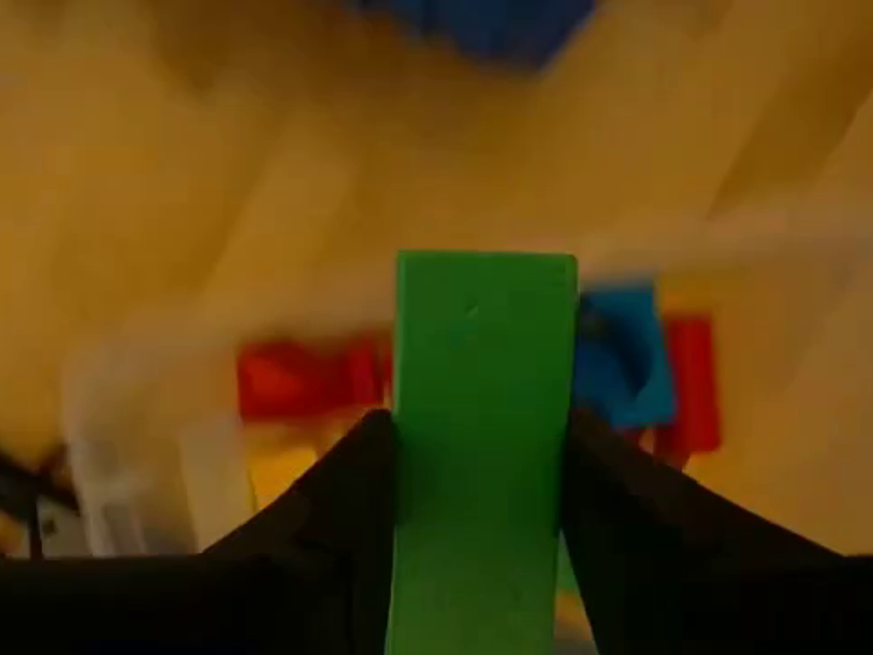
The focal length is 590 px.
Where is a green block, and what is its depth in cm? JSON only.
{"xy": [486, 302], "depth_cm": 9.3}
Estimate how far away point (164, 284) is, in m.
0.306
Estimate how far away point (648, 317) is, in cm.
25.0
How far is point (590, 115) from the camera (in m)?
0.301
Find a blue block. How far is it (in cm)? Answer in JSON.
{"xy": [624, 388], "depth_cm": 25.1}
